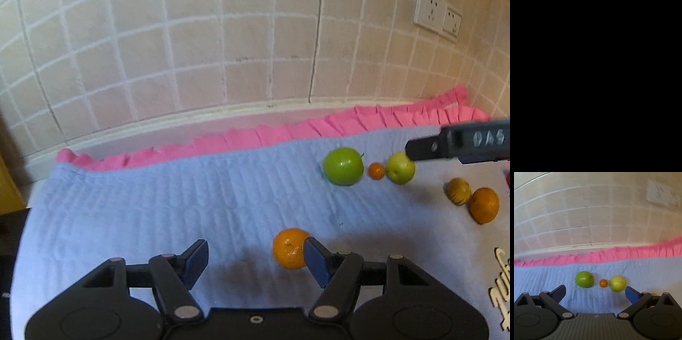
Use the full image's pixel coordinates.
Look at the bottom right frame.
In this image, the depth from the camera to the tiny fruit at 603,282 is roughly 262 millimeters.
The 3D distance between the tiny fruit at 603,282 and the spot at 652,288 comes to 158 millimeters.
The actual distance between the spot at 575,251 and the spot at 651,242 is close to 334 millimeters.
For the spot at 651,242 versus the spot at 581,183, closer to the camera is the spot at 581,183.
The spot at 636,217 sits 315 millimeters from the camera.
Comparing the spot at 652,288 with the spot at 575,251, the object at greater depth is the spot at 575,251.
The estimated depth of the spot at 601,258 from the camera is 351 millimeters.
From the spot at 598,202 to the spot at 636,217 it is 148 millimeters.
